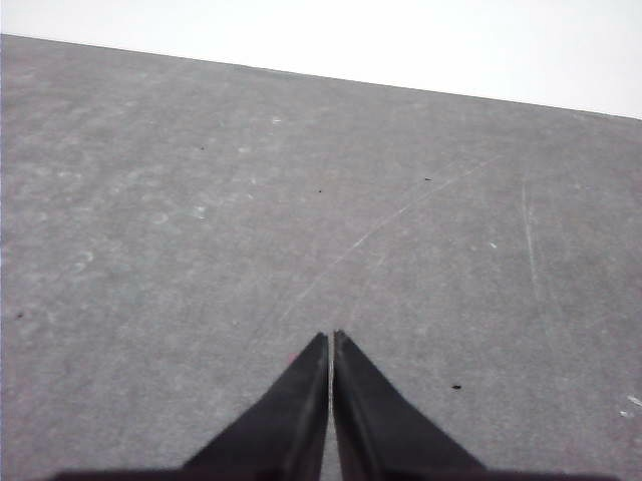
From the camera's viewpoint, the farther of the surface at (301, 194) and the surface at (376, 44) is the surface at (376, 44).
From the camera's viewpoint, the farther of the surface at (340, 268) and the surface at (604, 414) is the surface at (340, 268).
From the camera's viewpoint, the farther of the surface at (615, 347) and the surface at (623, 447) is the surface at (615, 347).
